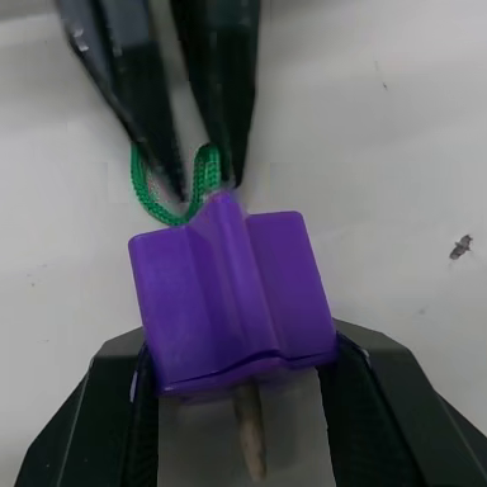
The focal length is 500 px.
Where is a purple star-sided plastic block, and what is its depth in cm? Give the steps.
Pixel: (232, 301)
Endpoints: (207, 200), (251, 376)
Apparent span = √((251 − 207)² + (376 − 200)²) = 181 px
True span ≈ 2.9 cm
Distance = focal length × true span / apparent span = 500 × 2.9 / 181 = 8.0 cm
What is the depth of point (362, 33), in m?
0.131
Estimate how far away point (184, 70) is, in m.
0.119
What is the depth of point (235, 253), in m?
0.077
